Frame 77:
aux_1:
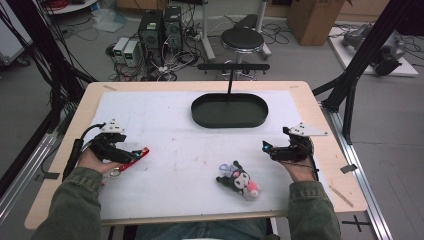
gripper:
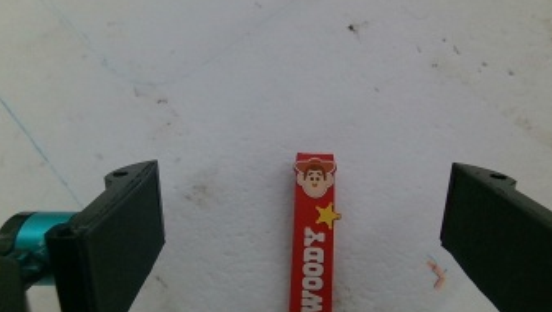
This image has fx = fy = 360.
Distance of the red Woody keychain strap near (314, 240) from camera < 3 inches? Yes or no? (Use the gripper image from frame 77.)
no
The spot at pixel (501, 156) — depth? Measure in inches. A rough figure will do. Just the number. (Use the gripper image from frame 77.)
7
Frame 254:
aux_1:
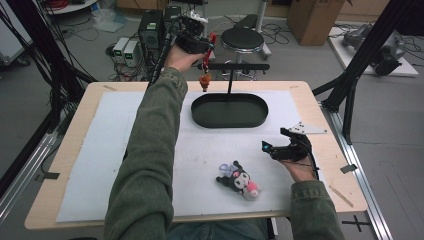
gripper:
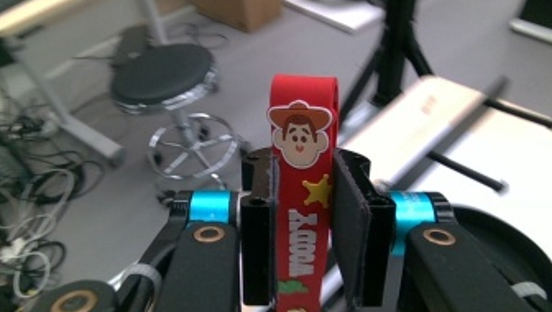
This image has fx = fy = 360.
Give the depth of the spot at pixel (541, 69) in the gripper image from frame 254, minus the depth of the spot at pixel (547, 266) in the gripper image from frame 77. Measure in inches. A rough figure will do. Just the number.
59
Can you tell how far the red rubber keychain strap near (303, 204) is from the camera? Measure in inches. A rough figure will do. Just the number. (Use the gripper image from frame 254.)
4
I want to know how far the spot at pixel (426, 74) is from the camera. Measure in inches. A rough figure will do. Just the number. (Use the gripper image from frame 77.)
8
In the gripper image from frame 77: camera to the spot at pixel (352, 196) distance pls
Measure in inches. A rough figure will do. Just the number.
6
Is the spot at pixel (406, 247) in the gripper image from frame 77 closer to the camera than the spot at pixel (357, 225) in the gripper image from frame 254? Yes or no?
no
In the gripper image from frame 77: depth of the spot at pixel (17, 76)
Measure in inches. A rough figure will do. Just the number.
7
